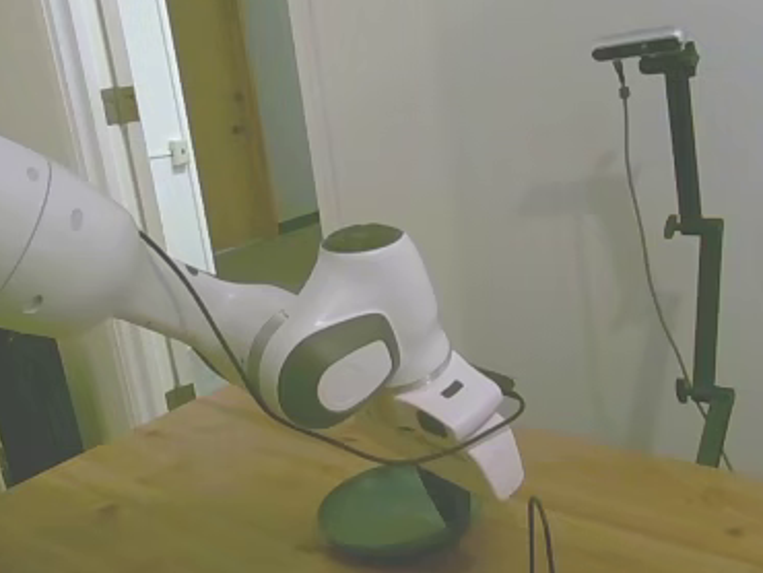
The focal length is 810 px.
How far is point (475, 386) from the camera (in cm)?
69.8
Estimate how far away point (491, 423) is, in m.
0.696
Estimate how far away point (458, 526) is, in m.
0.812
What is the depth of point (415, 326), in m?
0.672
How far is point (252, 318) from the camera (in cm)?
66.9
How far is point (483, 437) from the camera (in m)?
0.687
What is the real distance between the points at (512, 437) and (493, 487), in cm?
4.5
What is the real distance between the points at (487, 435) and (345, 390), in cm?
14.1
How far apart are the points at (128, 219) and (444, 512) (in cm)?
46.2
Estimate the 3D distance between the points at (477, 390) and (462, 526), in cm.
19.7
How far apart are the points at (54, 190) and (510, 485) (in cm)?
44.4
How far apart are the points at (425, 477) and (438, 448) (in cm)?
8.0
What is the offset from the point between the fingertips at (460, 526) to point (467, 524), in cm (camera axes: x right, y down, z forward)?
0.5, -0.5, -0.9
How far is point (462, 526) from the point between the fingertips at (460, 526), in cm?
1.5
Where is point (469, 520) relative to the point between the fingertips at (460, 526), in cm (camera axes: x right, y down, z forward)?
0.7, -0.9, -0.9
